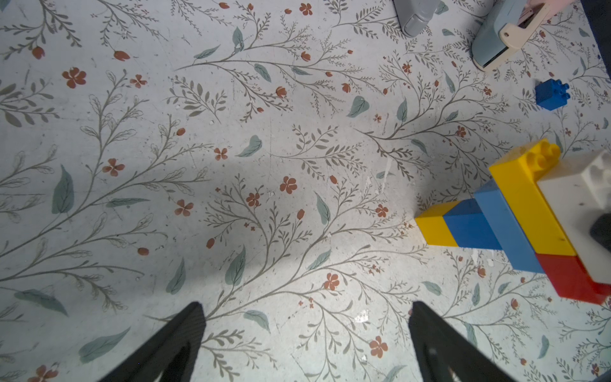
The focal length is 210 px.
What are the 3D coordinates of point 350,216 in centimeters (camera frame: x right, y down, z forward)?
(4.7, 2.5, 22.2)

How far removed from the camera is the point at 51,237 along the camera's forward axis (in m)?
0.157

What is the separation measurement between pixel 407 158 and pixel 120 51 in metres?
0.305

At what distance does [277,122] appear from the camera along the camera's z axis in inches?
8.63

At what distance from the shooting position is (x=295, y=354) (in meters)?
0.185

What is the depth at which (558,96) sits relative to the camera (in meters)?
0.320

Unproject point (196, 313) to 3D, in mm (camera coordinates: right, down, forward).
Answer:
(-45, 48, 90)

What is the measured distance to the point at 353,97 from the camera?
0.817 ft

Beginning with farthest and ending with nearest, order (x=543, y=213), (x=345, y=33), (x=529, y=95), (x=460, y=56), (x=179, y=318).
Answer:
(x=529, y=95), (x=460, y=56), (x=345, y=33), (x=543, y=213), (x=179, y=318)

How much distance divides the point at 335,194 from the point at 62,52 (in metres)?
0.265

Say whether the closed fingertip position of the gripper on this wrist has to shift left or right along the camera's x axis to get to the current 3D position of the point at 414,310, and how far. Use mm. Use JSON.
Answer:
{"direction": "right", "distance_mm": 47}

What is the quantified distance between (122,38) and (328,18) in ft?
0.709

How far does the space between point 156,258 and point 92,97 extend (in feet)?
0.453

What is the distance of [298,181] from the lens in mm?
214

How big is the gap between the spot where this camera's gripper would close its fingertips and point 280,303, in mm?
106

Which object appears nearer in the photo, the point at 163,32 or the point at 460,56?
the point at 163,32

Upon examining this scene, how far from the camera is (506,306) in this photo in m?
0.253

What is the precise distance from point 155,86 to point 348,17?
0.234 m

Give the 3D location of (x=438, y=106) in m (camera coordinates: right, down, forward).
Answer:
(0.174, -0.104, 0.281)

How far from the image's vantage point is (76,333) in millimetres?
151

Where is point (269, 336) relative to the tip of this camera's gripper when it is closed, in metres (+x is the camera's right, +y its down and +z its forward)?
(-0.031, 0.066, 0.087)

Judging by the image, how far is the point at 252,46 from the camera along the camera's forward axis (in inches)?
8.94

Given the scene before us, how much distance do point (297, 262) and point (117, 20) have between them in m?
0.266

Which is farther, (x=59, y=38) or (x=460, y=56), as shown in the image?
(x=460, y=56)

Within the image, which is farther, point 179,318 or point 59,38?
point 59,38

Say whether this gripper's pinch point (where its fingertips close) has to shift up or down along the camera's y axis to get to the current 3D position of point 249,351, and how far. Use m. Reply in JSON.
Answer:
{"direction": "down", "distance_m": 0.074}

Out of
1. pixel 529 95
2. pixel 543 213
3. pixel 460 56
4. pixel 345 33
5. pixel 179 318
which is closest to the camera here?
pixel 179 318
